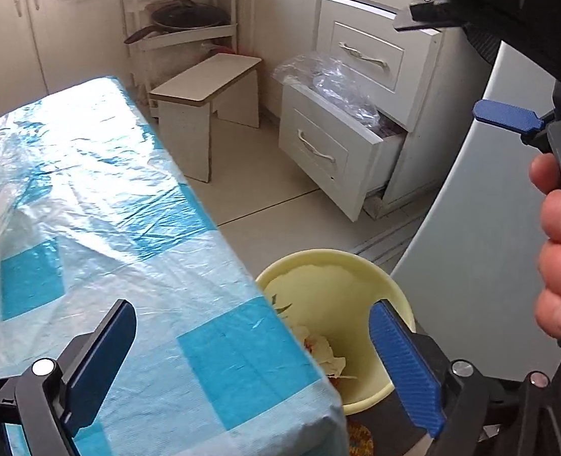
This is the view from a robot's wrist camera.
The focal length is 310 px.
For this image, determine the depth of the spot at column 444, row 272. Tell me briefly.
Roughly 0.435 m from the viewpoint.
The spot at column 444, row 272 to the spot at column 99, row 214, how far? Tell me briefly.
I get 0.461 m.
Quick one: depth of the spot at column 494, row 91? Tell me briefly.
I'd say 0.266 m.
Between the spot at column 94, row 348 and the spot at column 99, row 214, which is at greater depth? Tell me briefly.
The farther one is the spot at column 99, row 214.
Camera-to-spot at column 94, row 261 range? Tell me briefly.
About 0.172 m.
Which of these two is further from the camera: the spot at column 16, row 121, the spot at column 45, row 55? Tell me briefly.
My answer is the spot at column 45, row 55.
How far apart are the spot at column 16, row 121 and the spot at column 94, row 348 in real space, point to point? Tell me briefly.
Approximately 0.398 m.
